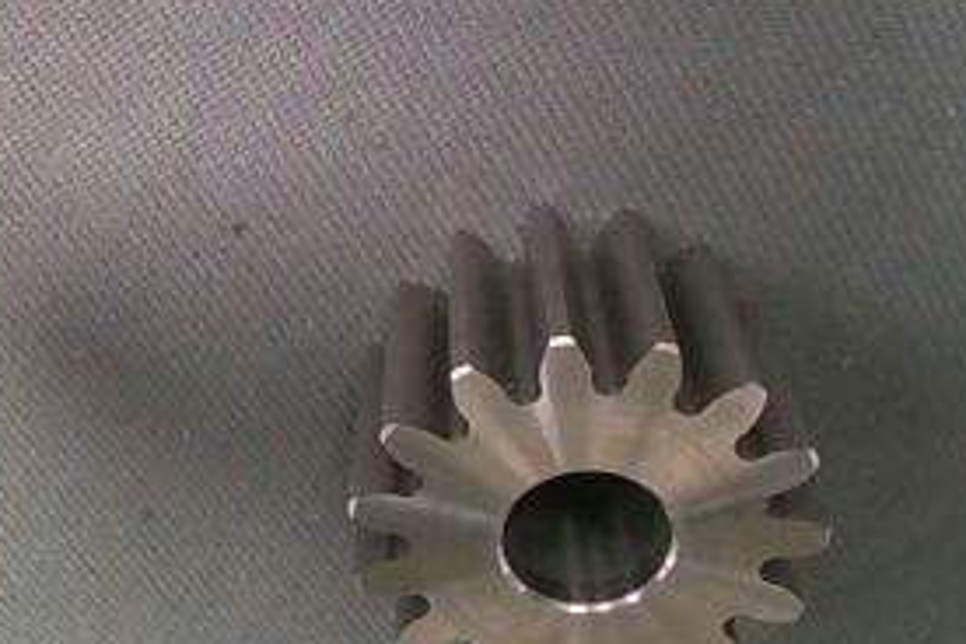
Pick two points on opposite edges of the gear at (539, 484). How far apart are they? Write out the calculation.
Physical size ~ 3.9 cm
Opposite edges: (362, 575), (752, 376)
Size in the image = sqrt((752 - 362)**2 + (575 - 376)**2) = 438 px
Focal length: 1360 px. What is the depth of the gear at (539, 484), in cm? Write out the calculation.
Distance = focal length * physical size / size in the image = 1360 * 3.9 / 438 = 12.1 cm
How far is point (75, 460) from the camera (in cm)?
14.7
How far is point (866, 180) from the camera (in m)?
0.13
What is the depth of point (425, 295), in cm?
13.4
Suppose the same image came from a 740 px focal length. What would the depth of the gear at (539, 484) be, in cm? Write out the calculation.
Distance = focal length * physical size / size in the image = 740 * 3.9 / 438 = 6.6 cm
